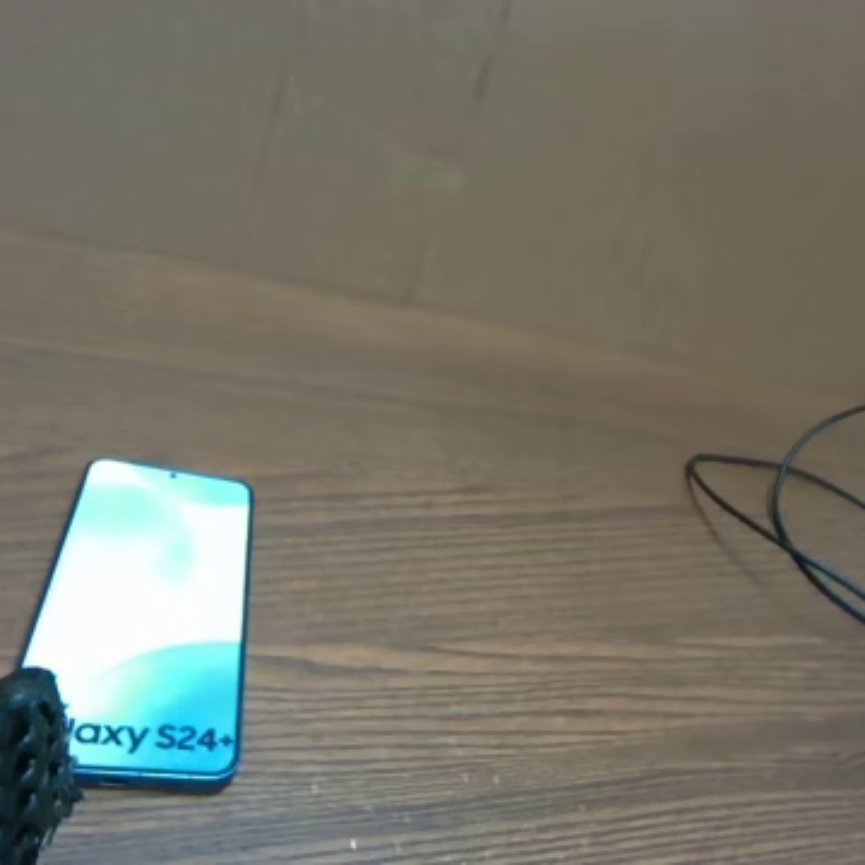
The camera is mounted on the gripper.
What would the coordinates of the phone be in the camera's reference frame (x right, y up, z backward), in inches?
-4.5, -2.5, -11.6

